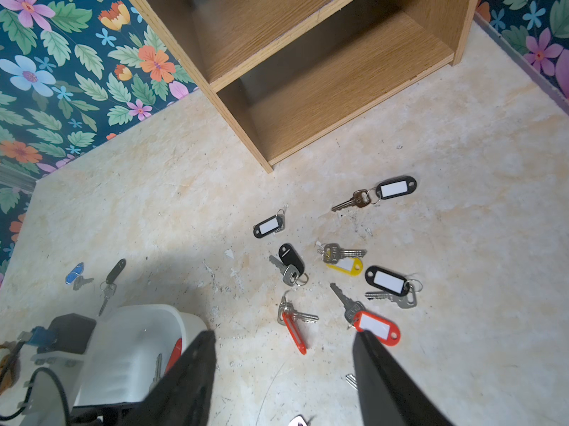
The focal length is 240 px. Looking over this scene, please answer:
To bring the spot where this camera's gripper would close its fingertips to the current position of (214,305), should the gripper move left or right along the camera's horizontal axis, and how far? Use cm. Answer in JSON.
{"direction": "left", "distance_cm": 9.9}

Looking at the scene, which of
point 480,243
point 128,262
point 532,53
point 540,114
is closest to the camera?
point 480,243

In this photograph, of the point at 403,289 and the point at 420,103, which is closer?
the point at 403,289

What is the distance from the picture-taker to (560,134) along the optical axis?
27.5 cm

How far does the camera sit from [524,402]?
0.703 feet

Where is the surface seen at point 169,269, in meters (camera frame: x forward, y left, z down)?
(0.403, 0.197, 0.089)

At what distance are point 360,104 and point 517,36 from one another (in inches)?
9.02

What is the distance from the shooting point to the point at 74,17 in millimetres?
430

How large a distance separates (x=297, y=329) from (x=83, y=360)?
0.217 m

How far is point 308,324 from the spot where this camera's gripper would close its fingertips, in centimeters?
21.6

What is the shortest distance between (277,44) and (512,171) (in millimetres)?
292

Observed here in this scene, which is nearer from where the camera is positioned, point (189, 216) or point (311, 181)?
point (311, 181)

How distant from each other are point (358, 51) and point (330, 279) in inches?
14.08

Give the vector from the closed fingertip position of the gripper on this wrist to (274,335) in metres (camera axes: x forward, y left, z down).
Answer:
(0.209, 0.011, 0.096)

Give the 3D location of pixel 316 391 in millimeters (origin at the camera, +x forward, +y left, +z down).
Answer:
(269, -35, 184)

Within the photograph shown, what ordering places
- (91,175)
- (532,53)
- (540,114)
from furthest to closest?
(91,175) > (532,53) > (540,114)

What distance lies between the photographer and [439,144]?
1.040 ft

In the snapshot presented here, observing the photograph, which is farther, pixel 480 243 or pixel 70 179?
pixel 70 179

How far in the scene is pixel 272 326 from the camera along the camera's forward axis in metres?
0.310

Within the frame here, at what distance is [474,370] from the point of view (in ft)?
0.760

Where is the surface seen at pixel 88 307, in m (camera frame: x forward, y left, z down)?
(0.443, 0.373, 0.166)

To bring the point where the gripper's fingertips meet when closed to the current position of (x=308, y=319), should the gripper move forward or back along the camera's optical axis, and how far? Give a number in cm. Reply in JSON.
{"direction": "forward", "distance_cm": 20.1}

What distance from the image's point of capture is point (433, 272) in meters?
0.270

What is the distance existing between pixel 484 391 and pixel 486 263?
111 mm

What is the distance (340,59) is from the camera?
1.364ft

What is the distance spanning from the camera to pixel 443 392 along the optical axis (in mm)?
234

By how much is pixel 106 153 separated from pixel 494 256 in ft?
2.662
